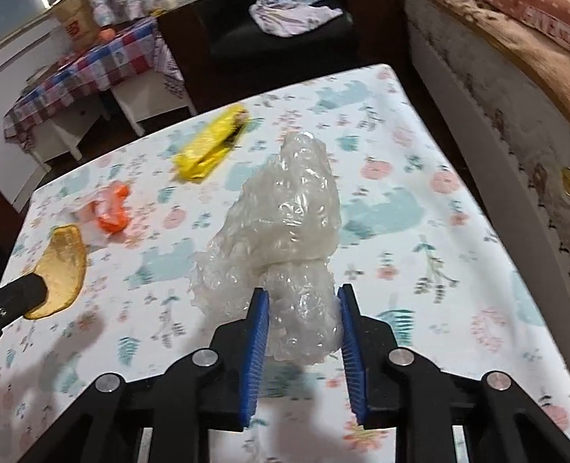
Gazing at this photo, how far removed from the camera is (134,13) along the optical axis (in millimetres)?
1332

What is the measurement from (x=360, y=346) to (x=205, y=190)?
0.23 meters

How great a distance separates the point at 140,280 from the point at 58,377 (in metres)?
0.12

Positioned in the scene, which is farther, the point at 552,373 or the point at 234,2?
the point at 234,2

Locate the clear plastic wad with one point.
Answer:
(285,224)

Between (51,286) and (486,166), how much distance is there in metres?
0.71

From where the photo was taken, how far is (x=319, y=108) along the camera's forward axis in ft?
1.03

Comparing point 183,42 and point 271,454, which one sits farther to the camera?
point 183,42

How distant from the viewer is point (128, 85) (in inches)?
51.87

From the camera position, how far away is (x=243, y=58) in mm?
1087

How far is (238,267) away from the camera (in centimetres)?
12.8

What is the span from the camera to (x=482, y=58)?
0.47 meters

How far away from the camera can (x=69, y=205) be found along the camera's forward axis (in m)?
0.35

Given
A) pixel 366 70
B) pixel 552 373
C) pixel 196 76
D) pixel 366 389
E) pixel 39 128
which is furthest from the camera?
pixel 39 128

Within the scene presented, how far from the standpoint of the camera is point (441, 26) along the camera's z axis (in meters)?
0.63

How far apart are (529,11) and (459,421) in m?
0.56

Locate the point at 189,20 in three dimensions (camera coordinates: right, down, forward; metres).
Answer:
(-0.374, -0.786, 1.008)

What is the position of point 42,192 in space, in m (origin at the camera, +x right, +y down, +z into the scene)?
(-0.361, -0.052, 0.386)
